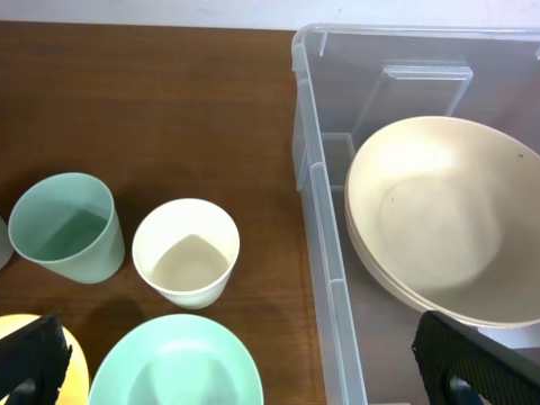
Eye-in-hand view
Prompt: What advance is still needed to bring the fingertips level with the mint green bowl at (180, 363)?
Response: 0.141 m.

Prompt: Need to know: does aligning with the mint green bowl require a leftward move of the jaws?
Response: Yes.

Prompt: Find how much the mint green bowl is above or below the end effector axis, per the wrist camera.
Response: Down: 0.179 m.

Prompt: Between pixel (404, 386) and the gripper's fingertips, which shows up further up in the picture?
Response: The gripper's fingertips.

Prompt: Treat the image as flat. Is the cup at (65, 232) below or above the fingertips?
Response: Above.

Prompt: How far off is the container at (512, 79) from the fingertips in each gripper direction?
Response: Right: 0.268 m, up: 0.024 m, forward: 0.311 m.

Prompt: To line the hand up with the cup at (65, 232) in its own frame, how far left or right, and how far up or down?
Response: Left: 0.165 m, down: 0.100 m.

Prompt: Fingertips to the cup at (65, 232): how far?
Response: 0.292 m.

